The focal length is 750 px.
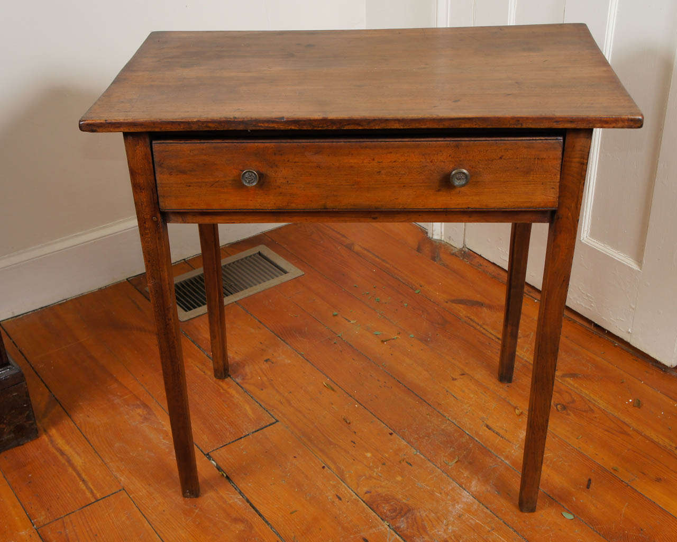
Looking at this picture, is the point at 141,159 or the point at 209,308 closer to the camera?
the point at 141,159

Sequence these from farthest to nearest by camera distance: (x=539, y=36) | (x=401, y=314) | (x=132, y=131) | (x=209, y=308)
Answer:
(x=401, y=314) → (x=209, y=308) → (x=539, y=36) → (x=132, y=131)

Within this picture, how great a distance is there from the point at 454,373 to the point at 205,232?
0.71m

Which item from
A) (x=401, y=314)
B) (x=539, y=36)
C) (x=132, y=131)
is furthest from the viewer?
(x=401, y=314)

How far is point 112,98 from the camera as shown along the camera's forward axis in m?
1.20

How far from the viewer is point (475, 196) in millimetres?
1174

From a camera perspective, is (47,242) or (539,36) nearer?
(539,36)

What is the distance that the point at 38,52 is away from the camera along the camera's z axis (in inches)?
77.7

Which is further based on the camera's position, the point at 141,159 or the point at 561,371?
the point at 561,371

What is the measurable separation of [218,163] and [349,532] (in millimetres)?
764

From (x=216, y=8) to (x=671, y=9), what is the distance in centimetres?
126

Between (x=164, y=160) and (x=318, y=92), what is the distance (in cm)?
27

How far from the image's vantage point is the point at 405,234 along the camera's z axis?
2.50m

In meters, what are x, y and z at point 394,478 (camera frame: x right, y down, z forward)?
(0.12, 0.43, 1.58)

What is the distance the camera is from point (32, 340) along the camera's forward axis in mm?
2062

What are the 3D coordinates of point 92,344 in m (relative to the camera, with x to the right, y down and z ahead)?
(-0.67, 0.20, 2.04)

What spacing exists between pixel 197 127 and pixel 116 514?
844 mm

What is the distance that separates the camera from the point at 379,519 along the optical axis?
1486 millimetres

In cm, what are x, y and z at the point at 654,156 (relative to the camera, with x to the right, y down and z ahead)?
(75, -27, 178)

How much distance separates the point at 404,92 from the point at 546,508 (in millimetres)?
875

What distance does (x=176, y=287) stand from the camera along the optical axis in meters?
2.29

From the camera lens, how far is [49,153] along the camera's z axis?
2.08 metres

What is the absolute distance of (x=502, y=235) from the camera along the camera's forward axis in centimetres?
226
